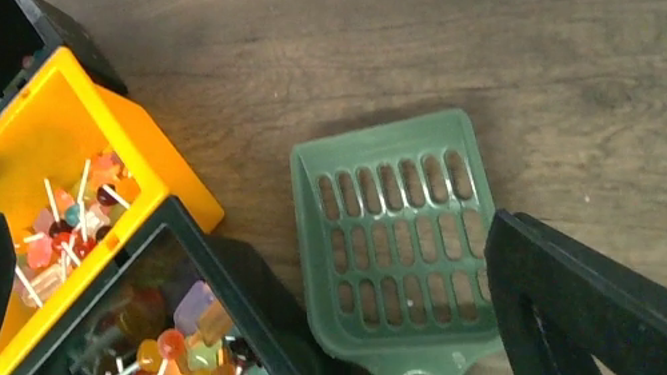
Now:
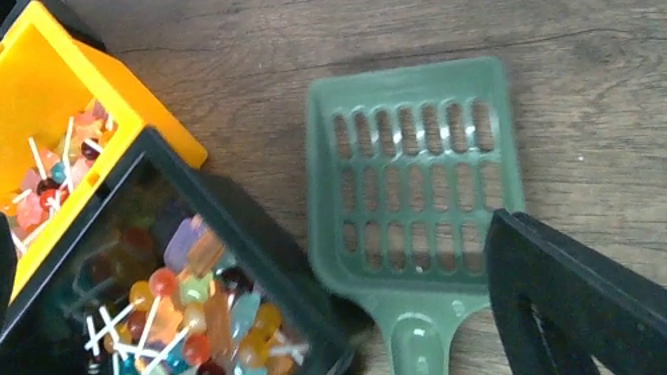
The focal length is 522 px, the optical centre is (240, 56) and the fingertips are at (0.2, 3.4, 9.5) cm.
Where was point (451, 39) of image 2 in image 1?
[463, 77]
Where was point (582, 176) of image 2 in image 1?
[588, 217]
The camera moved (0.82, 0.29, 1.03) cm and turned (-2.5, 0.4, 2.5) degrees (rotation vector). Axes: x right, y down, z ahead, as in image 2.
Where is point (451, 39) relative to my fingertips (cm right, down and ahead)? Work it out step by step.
Same point in image 1: (463, 77)
Lens distortion: small
Corrected for the turn = (463, 77) rotated by (2.5, -0.4, -2.5) degrees = (459, 45)
Parallax in x = 459 − 451 = 8 px, too small to triangulate
Depth by eye ≈ 25.4 cm
Right of the camera = (x − centre x) × depth / focal length = (451 − 240) × 25.4 / 522 = 10.3 cm
Down from the camera = (y − centre y) × depth / focal length = (39 − 56) × 25.4 / 522 = -0.8 cm
Offset = (right, down, depth) − fingertips = (10.3, -0.8, 25.4) − (0.2, 3.4, 9.5) = (10.1, -4.2, 15.9) cm
Would closing now pinch that exact spot? no
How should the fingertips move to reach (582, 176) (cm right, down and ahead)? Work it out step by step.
Same point in image 1: (588, 217)
Lens distortion: small
Corrected for the turn = (588, 217) rotated by (2.5, -0.4, -2.5) degrees = (585, 177)
Parallax in x = 585 − 582 = 3 px, too small to triangulate
Depth by eye ≈ 20.9 cm
Right of the camera ≈ 13.9 cm
Down from the camera ≈ 4.9 cm
Offset = (right, down, depth) − fingertips = (13.9, 4.9, 20.9) − (0.2, 3.4, 9.5) = (13.7, 1.5, 11.4) cm
Would closing now pinch that exact spot? no
